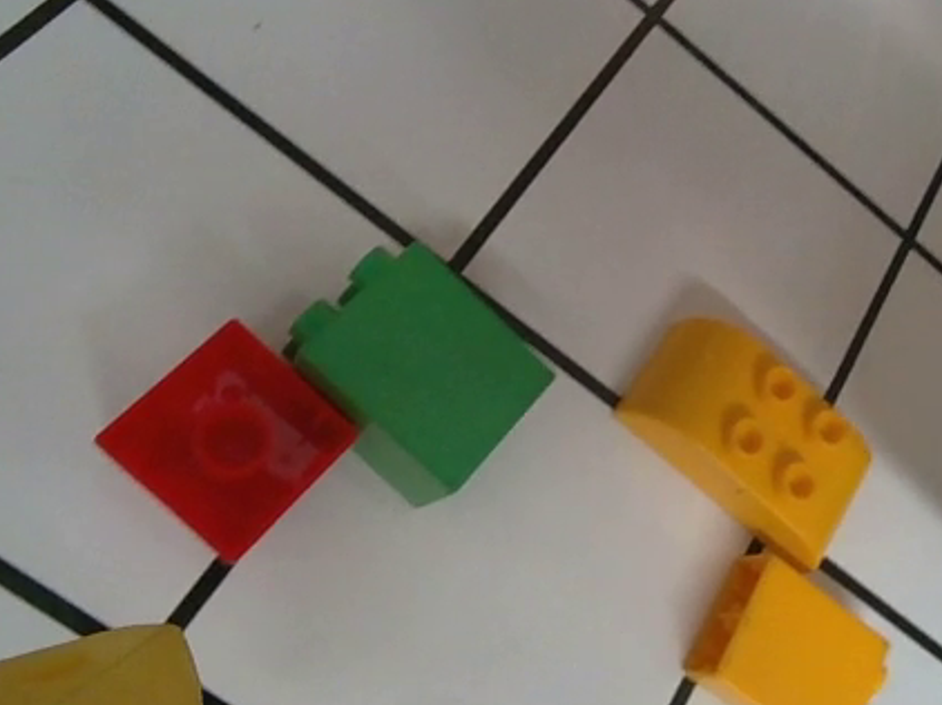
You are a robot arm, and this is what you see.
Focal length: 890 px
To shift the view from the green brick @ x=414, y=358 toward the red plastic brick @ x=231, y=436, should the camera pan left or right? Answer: left
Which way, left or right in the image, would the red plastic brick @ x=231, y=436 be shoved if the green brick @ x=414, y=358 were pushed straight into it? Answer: left
